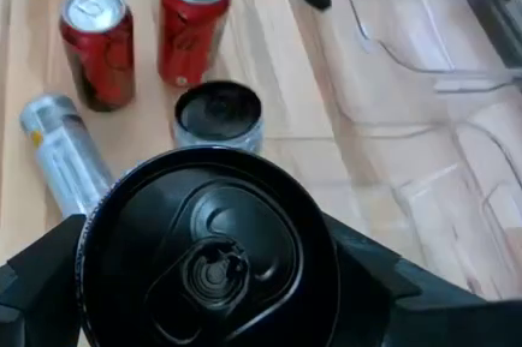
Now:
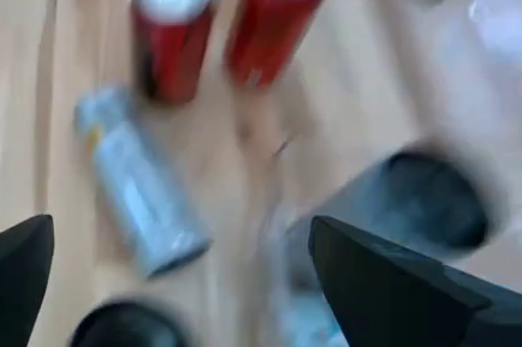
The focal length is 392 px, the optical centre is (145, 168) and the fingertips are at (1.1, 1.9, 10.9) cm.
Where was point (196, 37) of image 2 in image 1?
[119, 49]
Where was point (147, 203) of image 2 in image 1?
[82, 194]
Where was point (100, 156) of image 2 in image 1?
[42, 155]
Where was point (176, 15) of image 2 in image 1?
[96, 31]
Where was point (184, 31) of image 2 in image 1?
[105, 45]
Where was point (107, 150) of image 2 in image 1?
[48, 149]
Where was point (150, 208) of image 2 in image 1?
[85, 198]
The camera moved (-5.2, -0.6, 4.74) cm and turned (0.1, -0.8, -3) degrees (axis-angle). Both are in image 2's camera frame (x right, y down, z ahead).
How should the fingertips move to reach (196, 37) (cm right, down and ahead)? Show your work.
Match in image 1: (119, 49)
Lens distortion: small
With the camera's turn undone = (119, 49) rotated by (-0.1, 0.8, 3) degrees = (131, 49)
Shift in x = 131 - 196 = -65 px
Pixels from centre = 131 - 145 = -14 px
Depth = (focal length * move right - pixels from centre * move ahead) / shift = (392 * (-5.2) - (-14) * 4.74) / (-65) = (-2038.4 - (-66.36)) / (-65) = -1972.04 / (-65) = 30.3 cm
Right of the camera = (x - centre x) * depth / focal length = (196 - 145) * 30.3 / 392 = 3.9 cm
Down from the camera = (y - centre y) * depth / focal length = (37 - 168) * 30.3 / 392 = -10.1 cm
From the fingertips = (right, down, depth) - fingertips = (3.9, -10.1, 30.3) - (1.1, 1.9, 10.9) = (2.8, -12.0, 19.4) cm
Between the fingers? no
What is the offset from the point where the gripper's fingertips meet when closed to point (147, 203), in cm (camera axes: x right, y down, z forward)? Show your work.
Match in image 1: (82, 194)
Lens distortion: small
With the camera's turn undone = (82, 194) rotated by (-0.1, 0.8, 3) degrees = (86, 191)
Shift in x = 86 - 147 = -61 px
Pixels from centre = 86 - 145 = -59 px
Depth = (focal length * move right - pixels from centre * move ahead) / shift = (392 * (-5.2) - (-59) * 4.74) / (-61) = (-2038.4 - (-279.66)) / (-61) = -1758.74 / (-61) = 28.8 cm
Right of the camera = (x - centre x) * depth / focal length = (147 - 145) * 28.8 / 392 = 0.1 cm
Down from the camera = (y - centre y) * depth / focal length = (203 - 168) * 28.8 / 392 = 2.6 cm
From the fingertips = (right, down, depth) - fingertips = (0.1, 2.6, 28.8) - (1.1, 1.9, 10.9) = (-1.0, 0.7, 17.9) cm
Between the fingers? no
